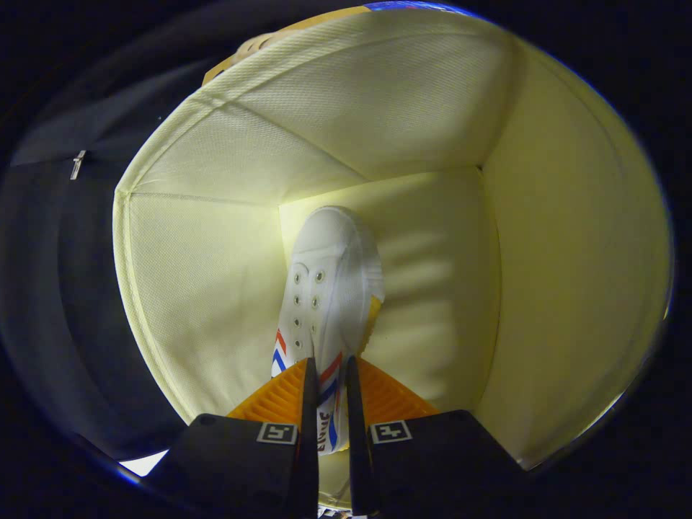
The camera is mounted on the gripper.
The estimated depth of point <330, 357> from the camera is 12.6 cm.
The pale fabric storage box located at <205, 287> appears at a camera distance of 13.8 cm.
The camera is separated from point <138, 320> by 8.9 cm.
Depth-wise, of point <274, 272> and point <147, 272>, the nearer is point <147, 272>.
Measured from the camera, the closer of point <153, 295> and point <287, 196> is point <153, 295>.
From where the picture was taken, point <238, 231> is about 17.1 cm away.
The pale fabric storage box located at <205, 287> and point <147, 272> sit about 4.6 cm from each other.
